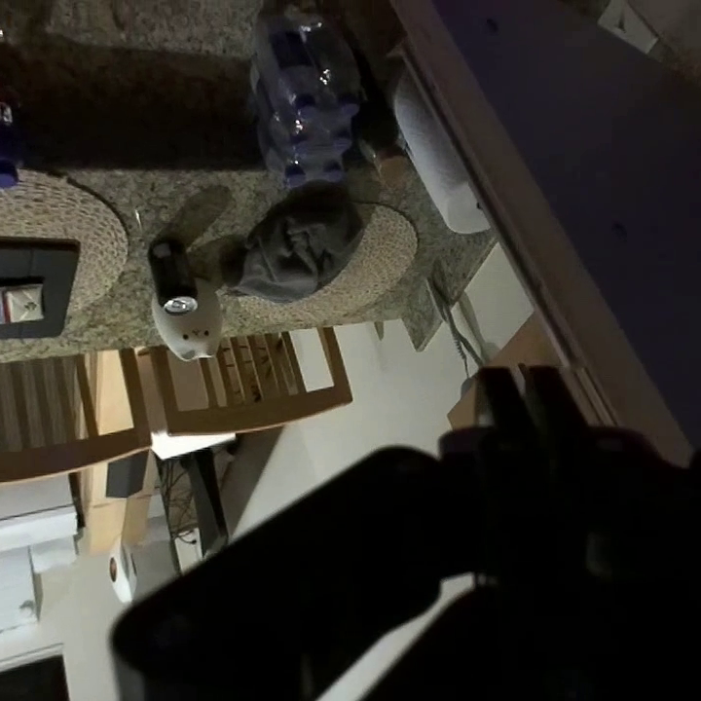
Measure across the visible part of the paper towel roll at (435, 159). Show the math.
Physical size ≈ 28.3 cm
Edges: (394, 81), (474, 232)
Apparent size = √((474 - 394)² + (232 - 81)²) = 171 px
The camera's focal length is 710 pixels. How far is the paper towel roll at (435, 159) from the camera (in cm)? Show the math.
Depth = focal length · physical size / apparent size = 710 · 28.3 / 171 = 117.5 cm
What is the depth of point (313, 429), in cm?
226.7
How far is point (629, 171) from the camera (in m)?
0.333
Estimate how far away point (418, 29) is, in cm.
30.6
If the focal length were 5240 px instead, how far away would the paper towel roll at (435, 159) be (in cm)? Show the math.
Depth = focal length · physical size / apparent size = 5240 · 28.3 / 171 = 867.2 cm
